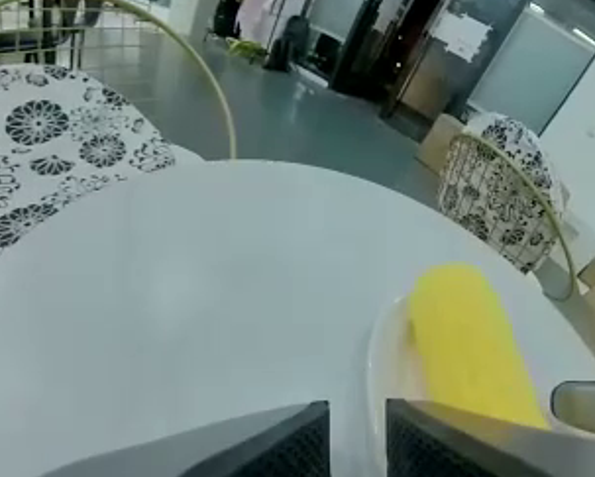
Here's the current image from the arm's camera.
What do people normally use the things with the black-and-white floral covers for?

They are chairs, used for sitting on.

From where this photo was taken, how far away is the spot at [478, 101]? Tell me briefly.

Around 279.1cm.

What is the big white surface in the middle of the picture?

It is the top of a round table.

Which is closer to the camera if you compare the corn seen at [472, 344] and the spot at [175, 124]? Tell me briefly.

The nearer one is the corn seen at [472, 344].

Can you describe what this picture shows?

A yellow, corn-like object lies on a white dish on a round white table, with gripper fingers at the bottom edge and patterned chairs around the table in a room with a grey floor.

